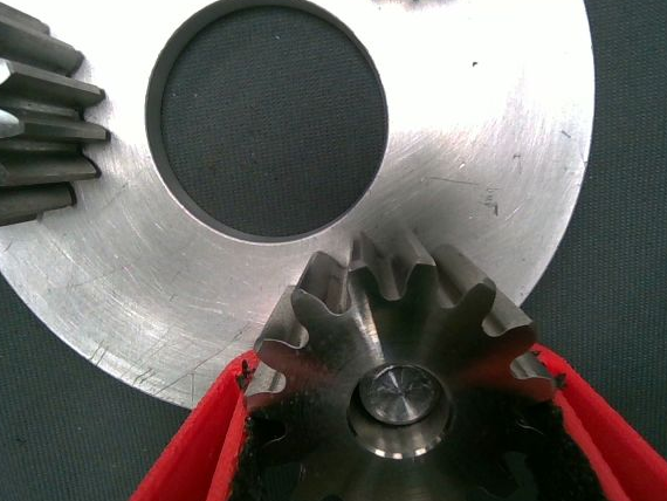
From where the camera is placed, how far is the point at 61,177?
0.088m

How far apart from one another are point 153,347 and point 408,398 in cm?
6.6

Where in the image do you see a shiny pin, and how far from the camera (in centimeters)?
(399,397), 7.4 centimeters

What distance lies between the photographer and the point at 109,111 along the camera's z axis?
9.8 cm

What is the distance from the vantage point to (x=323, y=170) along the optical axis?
10.5 cm

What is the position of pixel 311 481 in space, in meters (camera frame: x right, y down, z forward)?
(-0.004, 0.038, 0.075)

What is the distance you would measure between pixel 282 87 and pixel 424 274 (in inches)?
2.32

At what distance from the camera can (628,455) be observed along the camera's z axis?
63 millimetres

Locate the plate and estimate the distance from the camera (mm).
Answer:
(487, 142), 96 mm

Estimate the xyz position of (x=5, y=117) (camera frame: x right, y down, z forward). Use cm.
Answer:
(-5.4, -2.2, 7.5)

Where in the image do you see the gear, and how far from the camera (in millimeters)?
[399,340], 69 millimeters

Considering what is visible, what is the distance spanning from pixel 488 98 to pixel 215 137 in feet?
0.203

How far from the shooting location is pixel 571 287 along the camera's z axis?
110mm

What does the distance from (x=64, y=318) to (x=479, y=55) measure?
11.1 cm

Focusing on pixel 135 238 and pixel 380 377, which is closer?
pixel 380 377

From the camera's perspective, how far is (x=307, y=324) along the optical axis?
2.74 inches

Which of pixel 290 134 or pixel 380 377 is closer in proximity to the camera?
pixel 380 377

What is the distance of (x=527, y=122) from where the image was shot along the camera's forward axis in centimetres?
9.5

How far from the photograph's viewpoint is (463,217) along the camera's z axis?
0.100 meters
